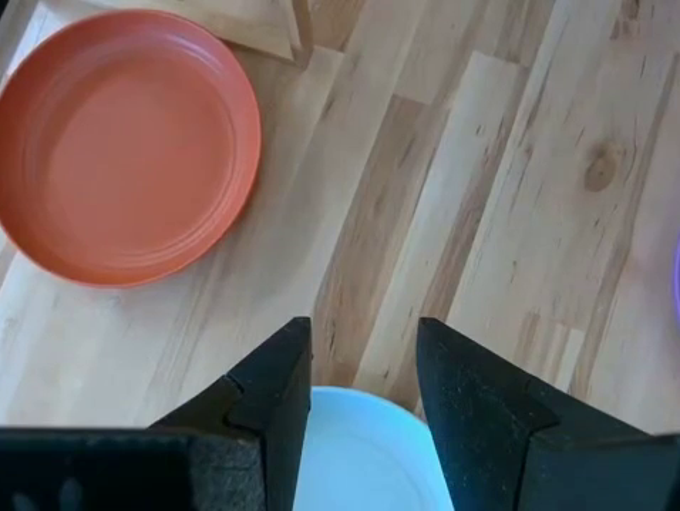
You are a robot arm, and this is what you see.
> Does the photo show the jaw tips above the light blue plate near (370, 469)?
yes
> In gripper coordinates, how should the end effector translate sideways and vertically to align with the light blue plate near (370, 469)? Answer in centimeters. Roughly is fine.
2 right, then 18 down
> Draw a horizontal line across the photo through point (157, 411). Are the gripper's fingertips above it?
yes
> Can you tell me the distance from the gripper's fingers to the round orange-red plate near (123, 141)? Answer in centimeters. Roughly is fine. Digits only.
30
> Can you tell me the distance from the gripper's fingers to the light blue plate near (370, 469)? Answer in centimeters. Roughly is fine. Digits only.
23
